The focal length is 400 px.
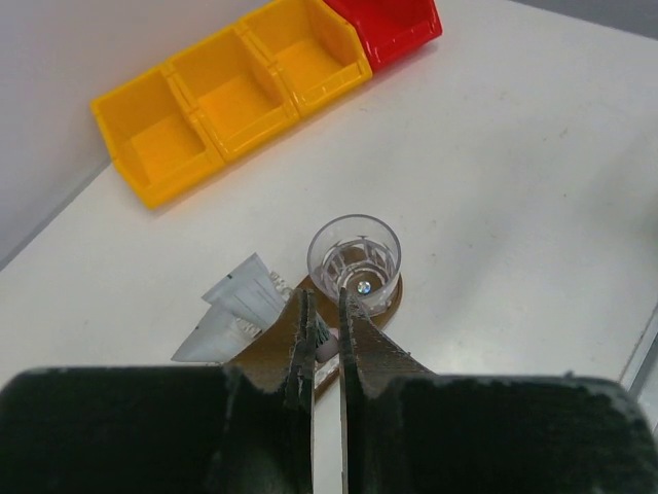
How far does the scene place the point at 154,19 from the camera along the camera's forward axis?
59.3 centimetres

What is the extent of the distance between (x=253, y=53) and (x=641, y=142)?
0.509m

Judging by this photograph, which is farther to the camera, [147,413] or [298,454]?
[298,454]

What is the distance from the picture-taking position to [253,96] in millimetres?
622

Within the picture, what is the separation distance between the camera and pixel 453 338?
0.425m

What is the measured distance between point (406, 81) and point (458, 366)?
406 millimetres

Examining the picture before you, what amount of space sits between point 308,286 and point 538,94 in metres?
0.404

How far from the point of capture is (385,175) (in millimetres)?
525

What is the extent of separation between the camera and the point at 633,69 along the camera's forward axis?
20.78 inches

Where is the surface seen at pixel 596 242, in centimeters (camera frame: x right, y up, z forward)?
(29.6, 1.0, 44.1)

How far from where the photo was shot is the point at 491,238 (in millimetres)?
464

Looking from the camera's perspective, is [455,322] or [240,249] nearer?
[455,322]

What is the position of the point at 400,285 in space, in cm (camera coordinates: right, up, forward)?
(7.7, -3.7, 43.7)

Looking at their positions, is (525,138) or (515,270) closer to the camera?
(515,270)

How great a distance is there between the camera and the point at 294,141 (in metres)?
0.576

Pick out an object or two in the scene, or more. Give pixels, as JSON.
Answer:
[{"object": "clear drinking glass", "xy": [355, 257]}]

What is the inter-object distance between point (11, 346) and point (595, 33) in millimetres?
899

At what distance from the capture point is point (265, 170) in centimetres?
56.2
